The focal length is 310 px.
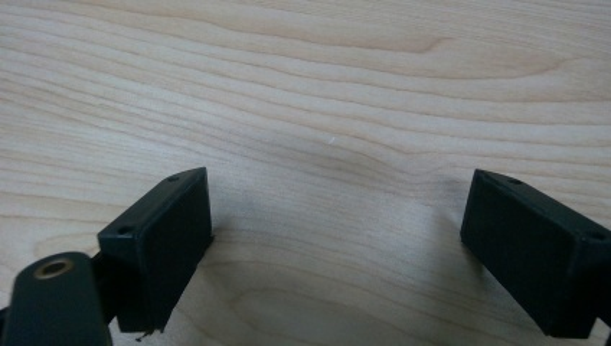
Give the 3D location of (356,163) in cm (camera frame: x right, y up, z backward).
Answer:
(1.9, 0.4, -11.2)

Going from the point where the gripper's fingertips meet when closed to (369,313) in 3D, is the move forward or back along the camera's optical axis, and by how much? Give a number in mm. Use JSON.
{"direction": "back", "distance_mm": 22}

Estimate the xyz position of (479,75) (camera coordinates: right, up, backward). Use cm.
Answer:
(7.4, 4.1, -13.1)

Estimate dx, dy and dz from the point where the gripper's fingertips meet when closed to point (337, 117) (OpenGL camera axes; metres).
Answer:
(0.004, 0.030, -0.009)

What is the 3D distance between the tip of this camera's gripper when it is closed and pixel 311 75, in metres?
0.054

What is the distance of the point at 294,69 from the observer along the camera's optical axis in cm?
13.4

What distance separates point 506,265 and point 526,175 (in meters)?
0.052

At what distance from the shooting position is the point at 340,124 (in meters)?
0.120

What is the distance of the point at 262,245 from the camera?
10.0 centimetres

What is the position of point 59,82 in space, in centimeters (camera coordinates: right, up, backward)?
(-10.4, 3.9, -13.1)

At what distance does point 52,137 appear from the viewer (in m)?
0.119

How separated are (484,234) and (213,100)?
0.105 metres

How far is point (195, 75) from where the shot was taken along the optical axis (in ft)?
0.435

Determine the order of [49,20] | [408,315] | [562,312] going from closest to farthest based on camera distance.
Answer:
[562,312] < [408,315] < [49,20]

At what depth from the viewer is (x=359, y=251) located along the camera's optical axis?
0.099 metres

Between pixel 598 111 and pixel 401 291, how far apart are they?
0.109m

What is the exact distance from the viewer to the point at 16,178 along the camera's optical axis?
0.364 ft

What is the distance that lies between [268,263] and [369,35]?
0.362ft

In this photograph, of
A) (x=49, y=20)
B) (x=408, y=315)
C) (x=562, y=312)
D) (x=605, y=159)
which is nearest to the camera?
(x=562, y=312)

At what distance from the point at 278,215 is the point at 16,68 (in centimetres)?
13.5

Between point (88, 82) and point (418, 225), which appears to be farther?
point (88, 82)

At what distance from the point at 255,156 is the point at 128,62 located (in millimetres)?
76

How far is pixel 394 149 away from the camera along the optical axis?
11.5cm

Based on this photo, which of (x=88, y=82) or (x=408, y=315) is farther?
(x=88, y=82)

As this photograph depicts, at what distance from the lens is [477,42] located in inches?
5.54

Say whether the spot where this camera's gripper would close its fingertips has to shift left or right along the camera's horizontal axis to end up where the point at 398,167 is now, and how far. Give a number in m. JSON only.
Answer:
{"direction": "right", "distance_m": 0.025}

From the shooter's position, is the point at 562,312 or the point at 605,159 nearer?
the point at 562,312
